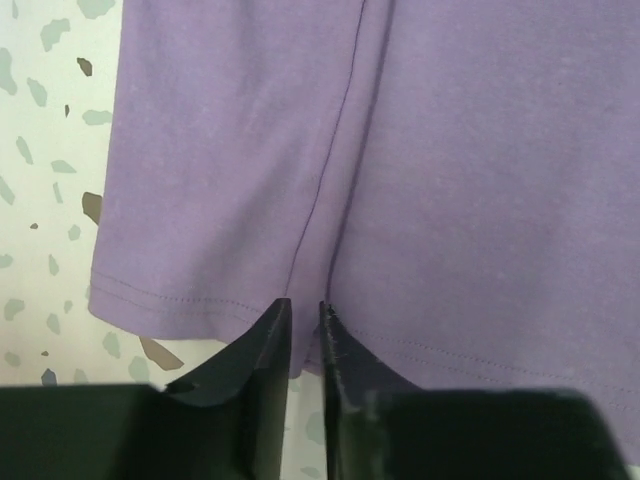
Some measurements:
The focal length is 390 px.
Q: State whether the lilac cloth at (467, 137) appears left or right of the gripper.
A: right
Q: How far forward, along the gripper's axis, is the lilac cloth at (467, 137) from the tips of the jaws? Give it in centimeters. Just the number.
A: 4.7
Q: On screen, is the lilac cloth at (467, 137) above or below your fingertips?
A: above
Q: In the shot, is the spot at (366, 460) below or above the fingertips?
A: below
